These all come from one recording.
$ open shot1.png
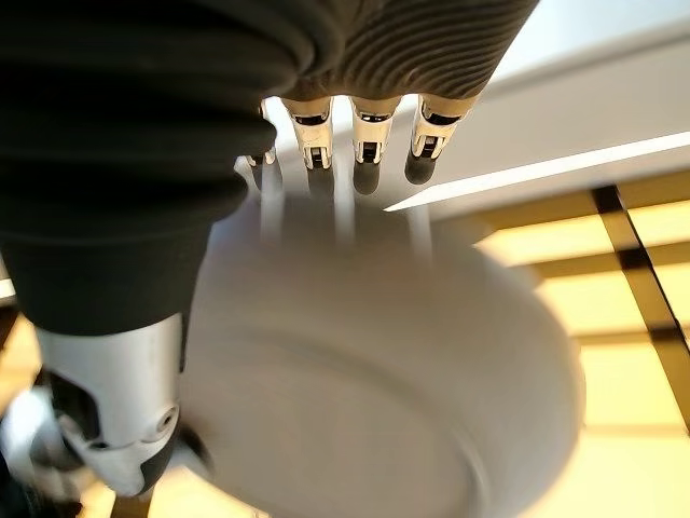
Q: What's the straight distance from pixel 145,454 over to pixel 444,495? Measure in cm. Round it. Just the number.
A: 15
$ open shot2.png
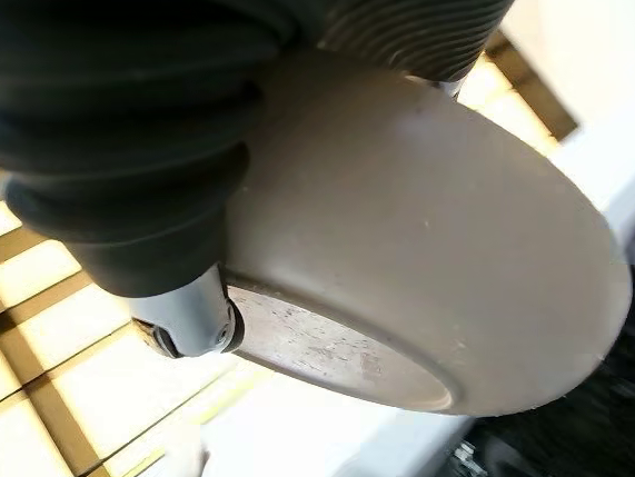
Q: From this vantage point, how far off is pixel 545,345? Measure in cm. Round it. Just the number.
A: 9
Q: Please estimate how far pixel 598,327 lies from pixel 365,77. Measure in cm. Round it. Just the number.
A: 8
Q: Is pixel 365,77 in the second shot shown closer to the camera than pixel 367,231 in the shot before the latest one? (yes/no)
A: yes
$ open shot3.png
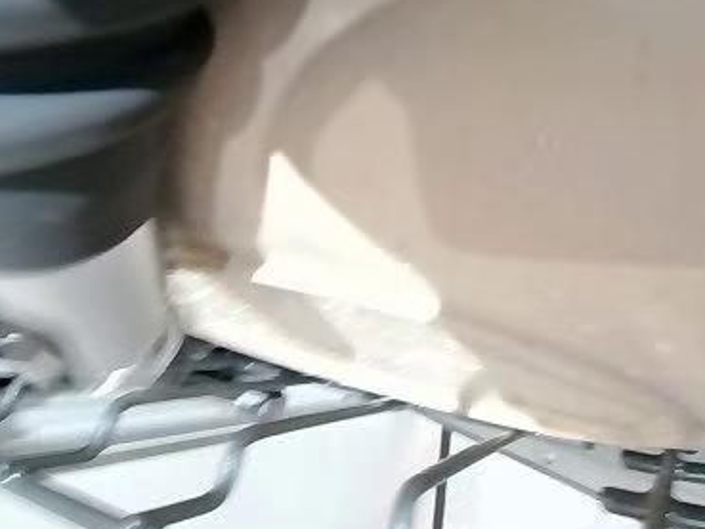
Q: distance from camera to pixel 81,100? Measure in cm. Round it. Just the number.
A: 7
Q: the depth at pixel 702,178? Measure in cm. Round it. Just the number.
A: 9
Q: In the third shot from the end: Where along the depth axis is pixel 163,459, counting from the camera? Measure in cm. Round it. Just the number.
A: 10
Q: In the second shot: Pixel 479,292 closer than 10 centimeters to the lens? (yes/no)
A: yes
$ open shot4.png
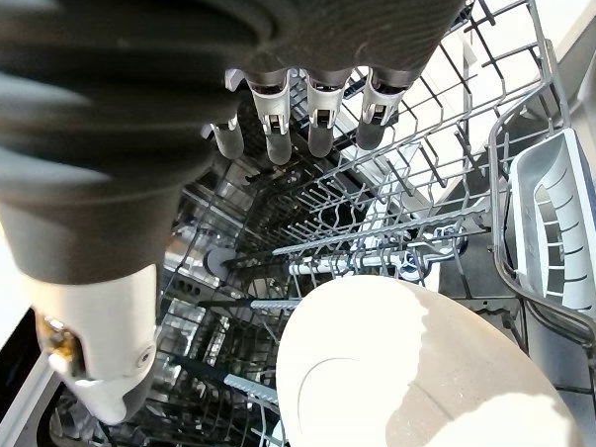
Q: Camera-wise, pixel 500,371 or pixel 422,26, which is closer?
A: pixel 422,26
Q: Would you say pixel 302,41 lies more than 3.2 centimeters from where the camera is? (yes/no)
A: yes
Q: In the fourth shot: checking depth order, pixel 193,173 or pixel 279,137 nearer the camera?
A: pixel 193,173
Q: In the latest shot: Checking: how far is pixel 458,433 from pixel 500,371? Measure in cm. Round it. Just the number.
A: 4
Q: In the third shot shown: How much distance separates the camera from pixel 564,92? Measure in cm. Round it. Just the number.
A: 8
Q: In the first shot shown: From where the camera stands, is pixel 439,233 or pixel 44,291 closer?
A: pixel 44,291
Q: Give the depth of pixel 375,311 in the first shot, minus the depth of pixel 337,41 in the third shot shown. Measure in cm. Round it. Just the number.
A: 6
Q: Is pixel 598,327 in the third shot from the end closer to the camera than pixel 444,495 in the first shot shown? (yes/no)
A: yes
